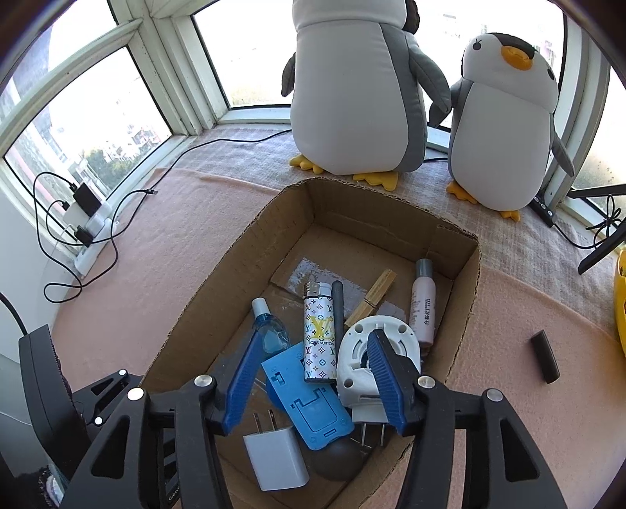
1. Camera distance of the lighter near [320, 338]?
about 6.6 in
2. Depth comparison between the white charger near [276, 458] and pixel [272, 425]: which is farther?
pixel [272, 425]
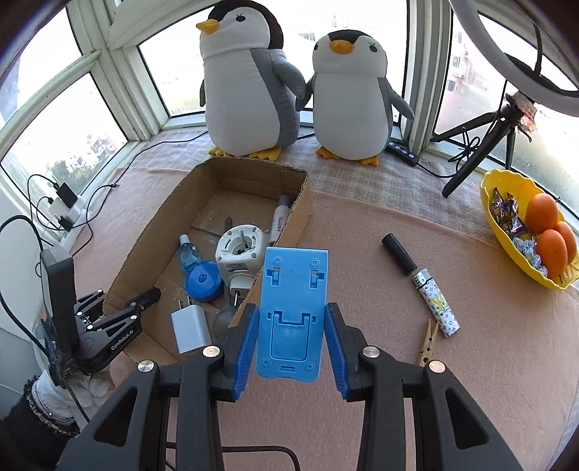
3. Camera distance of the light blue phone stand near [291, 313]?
about 4.4 in
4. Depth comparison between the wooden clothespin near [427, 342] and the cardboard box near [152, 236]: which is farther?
the cardboard box
